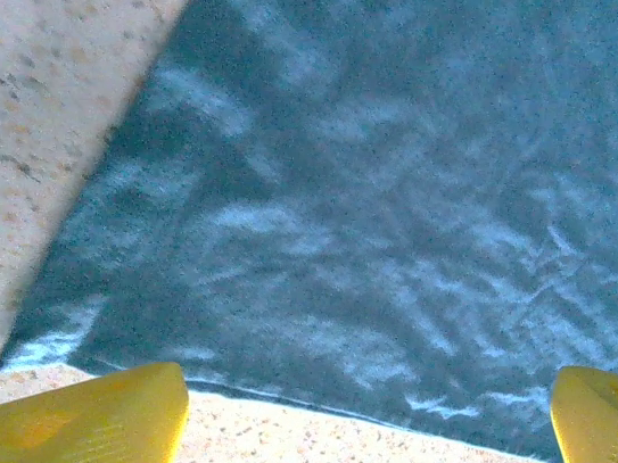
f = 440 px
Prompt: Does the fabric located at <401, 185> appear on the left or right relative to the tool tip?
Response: right

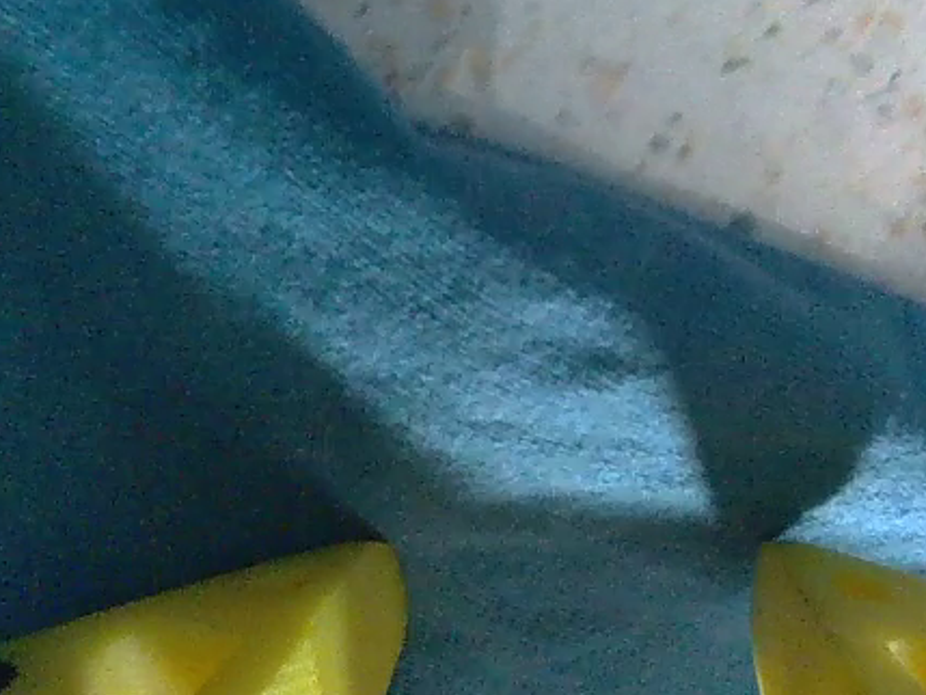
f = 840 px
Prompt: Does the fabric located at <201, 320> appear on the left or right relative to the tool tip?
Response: left

